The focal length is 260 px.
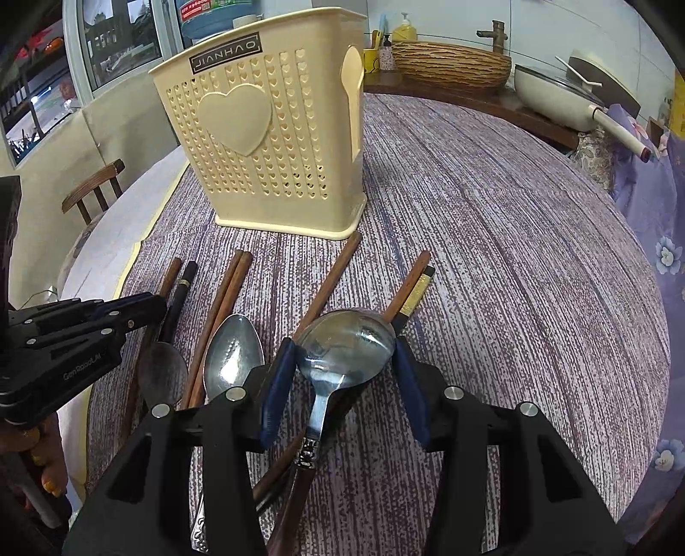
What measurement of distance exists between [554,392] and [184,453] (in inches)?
6.99

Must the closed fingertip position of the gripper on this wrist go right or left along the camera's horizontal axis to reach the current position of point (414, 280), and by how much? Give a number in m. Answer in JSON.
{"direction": "right", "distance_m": 0.042}

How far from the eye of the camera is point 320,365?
0.345 ft

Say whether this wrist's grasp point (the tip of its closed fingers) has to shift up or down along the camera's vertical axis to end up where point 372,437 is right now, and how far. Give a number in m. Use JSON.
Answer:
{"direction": "down", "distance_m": 0.040}

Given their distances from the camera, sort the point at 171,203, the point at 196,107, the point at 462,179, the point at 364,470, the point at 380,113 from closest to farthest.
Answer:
the point at 364,470 < the point at 196,107 < the point at 462,179 < the point at 171,203 < the point at 380,113

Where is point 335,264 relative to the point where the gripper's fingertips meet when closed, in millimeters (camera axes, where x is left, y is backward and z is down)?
(6, -46, -44)

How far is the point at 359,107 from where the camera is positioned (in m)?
0.151

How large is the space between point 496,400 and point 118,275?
0.323 m

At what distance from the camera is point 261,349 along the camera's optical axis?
130mm

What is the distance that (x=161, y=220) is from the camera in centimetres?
24.1

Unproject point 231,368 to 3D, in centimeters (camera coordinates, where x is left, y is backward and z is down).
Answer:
(5.7, -12.0, 4.7)

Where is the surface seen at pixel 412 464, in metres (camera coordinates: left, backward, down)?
(-0.032, -0.097, 0.088)

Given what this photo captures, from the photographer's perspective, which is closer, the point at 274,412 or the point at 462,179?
the point at 274,412

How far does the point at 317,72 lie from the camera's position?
10.1 centimetres

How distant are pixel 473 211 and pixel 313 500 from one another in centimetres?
23.4

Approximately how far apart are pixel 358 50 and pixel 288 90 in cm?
5.3

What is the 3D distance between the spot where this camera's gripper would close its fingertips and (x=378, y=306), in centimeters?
3.7

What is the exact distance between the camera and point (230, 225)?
8.38 inches

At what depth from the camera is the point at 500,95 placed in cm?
54.8

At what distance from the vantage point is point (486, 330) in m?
0.137

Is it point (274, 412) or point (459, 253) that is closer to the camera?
point (274, 412)

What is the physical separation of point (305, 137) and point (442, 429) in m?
0.152

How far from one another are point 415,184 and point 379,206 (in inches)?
2.01

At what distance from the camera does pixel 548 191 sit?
0.219 m

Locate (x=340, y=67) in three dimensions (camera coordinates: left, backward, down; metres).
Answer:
(0.001, -0.102, -0.105)

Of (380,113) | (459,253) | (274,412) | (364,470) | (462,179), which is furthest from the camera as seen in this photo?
(380,113)

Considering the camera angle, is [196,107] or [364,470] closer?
[364,470]
